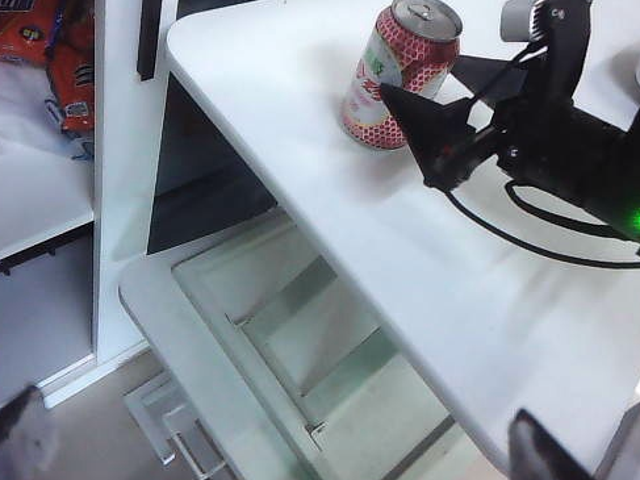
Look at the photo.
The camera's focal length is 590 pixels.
estimated depth of the can at pixel 410,54 ... 41.4 centimetres.
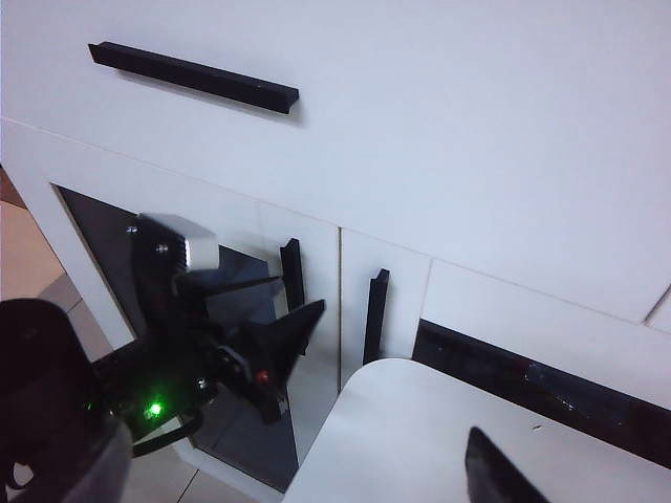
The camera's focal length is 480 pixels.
estimated depth of the black drawer handle at pixel 241,88 ... 27.6 centimetres.
